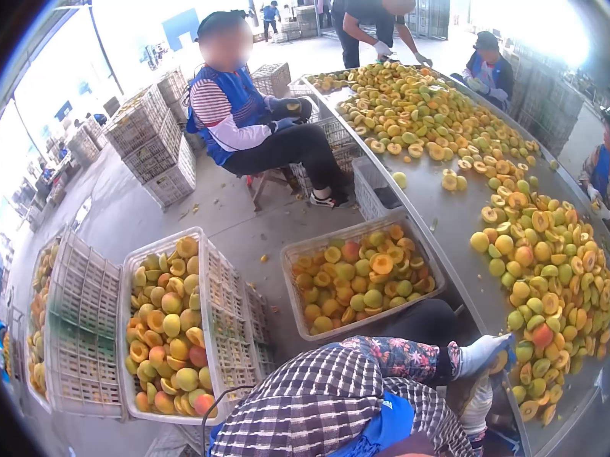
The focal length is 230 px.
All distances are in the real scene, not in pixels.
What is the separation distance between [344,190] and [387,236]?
42.4 centimetres

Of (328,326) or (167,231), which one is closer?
(328,326)

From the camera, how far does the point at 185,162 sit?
5.091 ft

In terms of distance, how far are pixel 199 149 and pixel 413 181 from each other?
5.831ft

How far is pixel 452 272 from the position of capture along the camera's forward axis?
524 millimetres

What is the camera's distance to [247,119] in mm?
924

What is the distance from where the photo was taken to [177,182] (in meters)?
1.49

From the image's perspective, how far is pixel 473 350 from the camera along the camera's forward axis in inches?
12.17

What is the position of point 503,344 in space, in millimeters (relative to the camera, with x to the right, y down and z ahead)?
(372, 222, 282)

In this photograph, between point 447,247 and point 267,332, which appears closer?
point 447,247

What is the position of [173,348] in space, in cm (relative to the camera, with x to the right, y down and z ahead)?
(-33.2, 28.7, 45.3)

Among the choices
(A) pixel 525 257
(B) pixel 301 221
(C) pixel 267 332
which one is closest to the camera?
(A) pixel 525 257

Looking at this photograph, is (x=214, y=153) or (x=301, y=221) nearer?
(x=214, y=153)

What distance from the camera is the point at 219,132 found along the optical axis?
812 millimetres

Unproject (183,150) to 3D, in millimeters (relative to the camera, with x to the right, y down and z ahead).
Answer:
(-944, -599, 1550)

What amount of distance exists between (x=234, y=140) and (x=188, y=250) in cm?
47.1

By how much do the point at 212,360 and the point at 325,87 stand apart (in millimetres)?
1496

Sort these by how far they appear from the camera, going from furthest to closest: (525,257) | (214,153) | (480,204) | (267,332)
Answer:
(214,153)
(267,332)
(480,204)
(525,257)

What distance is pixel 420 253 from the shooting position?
31.98 inches

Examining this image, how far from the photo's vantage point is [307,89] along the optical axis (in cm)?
174.5

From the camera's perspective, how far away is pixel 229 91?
783mm

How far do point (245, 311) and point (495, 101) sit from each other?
2060 millimetres

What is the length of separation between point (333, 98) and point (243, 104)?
0.62 meters
